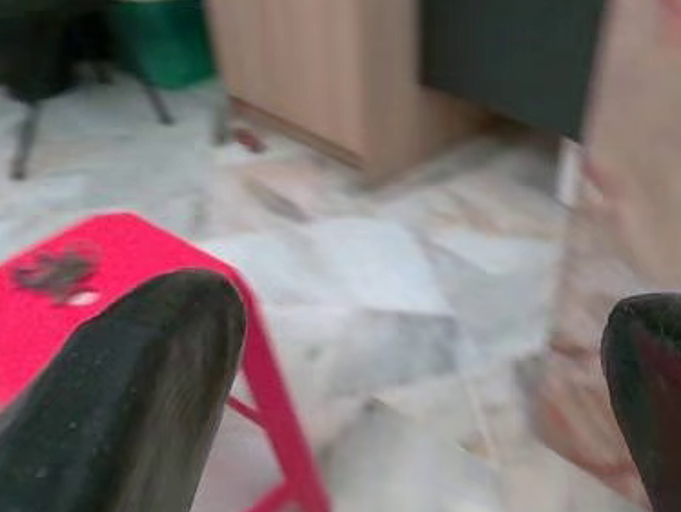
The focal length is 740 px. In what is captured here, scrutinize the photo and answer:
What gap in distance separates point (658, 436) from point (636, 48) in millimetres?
542

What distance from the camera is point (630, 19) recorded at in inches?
21.78

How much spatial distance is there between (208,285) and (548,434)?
778 millimetres

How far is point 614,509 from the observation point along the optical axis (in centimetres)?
99.4

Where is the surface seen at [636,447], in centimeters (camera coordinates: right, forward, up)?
(3.9, 9.3, -2.5)

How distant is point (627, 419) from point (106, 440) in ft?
0.221

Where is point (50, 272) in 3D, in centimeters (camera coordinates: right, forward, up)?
(-32.1, 81.5, -1.8)

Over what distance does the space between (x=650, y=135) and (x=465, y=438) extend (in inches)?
26.14

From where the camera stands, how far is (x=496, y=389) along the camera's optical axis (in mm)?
1194

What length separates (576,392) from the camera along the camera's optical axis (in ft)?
2.475

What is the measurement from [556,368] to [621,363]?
0.701m

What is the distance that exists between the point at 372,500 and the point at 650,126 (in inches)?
26.86

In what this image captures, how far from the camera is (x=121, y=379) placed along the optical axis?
6.8cm

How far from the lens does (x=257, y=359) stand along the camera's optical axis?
0.816 m

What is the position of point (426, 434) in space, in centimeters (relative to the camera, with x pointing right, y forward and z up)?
(13.6, 112.7, -27.9)

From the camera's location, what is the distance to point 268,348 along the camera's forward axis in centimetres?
82.1

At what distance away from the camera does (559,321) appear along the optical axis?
28.89 inches

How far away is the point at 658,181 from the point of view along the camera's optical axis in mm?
587

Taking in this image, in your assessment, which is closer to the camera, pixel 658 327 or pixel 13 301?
pixel 658 327
